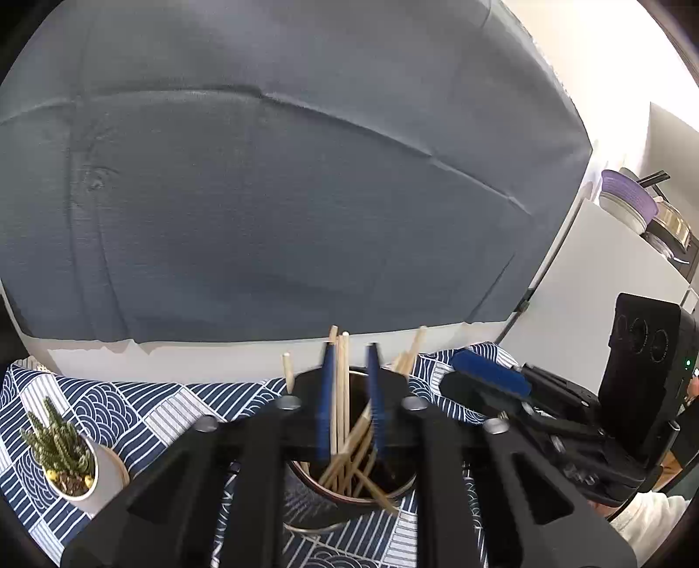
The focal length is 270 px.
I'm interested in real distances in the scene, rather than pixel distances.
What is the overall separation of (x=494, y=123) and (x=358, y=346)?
0.42 m

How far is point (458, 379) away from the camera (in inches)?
5.04

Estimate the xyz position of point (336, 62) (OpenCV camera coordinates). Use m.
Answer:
(-0.011, -0.209, 0.189)

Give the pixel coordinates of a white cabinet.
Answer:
(611,284)

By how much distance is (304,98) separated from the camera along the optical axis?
0.666 ft

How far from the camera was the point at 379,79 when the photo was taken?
0.703 ft

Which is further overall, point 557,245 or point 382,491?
point 557,245

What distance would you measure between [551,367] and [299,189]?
2.881 ft

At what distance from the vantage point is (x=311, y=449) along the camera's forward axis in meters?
0.07

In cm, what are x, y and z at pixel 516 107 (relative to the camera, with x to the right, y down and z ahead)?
(26.1, -27.6, 29.0)

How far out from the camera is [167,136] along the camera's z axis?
17.0 cm

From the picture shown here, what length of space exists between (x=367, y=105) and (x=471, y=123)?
0.16 metres

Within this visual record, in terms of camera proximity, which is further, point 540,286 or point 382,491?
point 540,286

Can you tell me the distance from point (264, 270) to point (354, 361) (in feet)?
0.71

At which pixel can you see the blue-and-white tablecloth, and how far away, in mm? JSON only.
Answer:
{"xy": [153, 406], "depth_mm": 225}

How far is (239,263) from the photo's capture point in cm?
28.5

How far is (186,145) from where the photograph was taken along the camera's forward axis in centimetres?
18.4

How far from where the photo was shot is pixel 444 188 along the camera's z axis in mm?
336

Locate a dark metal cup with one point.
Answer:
[312, 507]

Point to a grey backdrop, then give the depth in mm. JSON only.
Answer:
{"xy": [306, 175], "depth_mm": 254}

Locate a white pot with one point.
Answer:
(65,454)

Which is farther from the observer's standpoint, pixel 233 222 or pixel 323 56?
pixel 233 222
